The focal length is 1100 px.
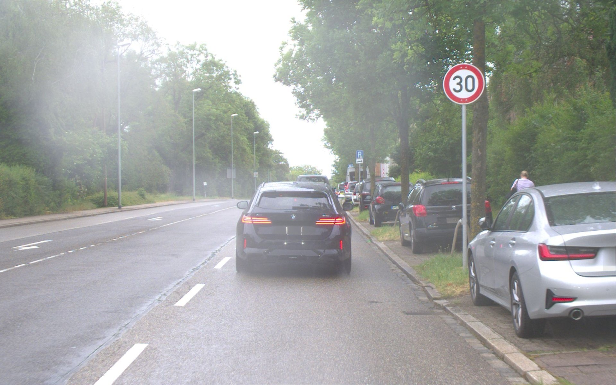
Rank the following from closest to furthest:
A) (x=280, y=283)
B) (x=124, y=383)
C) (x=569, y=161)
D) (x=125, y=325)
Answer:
(x=124, y=383) → (x=125, y=325) → (x=280, y=283) → (x=569, y=161)

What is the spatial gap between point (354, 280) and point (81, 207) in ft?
152

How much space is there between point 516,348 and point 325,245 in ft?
23.0

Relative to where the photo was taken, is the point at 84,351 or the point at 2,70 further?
the point at 2,70

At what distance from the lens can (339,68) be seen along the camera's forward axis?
97.3 feet

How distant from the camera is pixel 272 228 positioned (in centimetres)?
1680

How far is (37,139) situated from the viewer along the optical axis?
56.7 meters

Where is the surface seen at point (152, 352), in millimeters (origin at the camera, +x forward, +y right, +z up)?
(9689, -1353, -1433)

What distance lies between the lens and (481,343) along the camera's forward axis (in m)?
10.6

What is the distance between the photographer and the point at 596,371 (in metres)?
8.87

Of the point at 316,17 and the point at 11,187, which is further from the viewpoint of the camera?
the point at 11,187

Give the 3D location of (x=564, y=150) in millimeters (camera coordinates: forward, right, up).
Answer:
(26568, 6259, 919)

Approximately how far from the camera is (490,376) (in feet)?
29.0

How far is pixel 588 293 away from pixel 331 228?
7.64 m

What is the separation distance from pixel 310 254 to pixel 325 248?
0.82 feet

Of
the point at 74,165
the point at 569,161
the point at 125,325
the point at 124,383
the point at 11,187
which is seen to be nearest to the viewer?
the point at 124,383

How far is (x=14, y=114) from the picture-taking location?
56.4 meters

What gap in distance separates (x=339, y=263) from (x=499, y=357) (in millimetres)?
7174

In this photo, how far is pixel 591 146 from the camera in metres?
25.4

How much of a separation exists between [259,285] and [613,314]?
748 cm

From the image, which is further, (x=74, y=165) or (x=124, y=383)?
(x=74, y=165)

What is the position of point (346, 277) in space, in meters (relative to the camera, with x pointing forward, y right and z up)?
(16.88, 0.62, -1.35)

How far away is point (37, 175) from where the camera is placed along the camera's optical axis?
170ft
